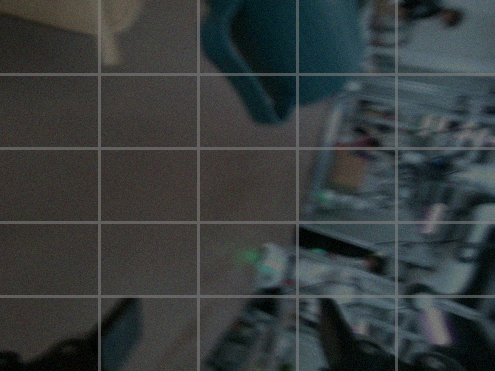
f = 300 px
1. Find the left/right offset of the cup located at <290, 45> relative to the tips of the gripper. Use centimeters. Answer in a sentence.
I need to move sideways to line up with the cup located at <290, 45>, and the move is 3.4cm right.
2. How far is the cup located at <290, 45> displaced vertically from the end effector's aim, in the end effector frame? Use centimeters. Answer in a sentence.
The TCP, moving up or down in the tool frame to center on the cup located at <290, 45>, needs to go 14.5cm up.
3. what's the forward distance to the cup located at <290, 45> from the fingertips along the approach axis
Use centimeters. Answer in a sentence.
Depth-wise, along the approach, the cup located at <290, 45> lies in front of the fingers by 2.3cm.
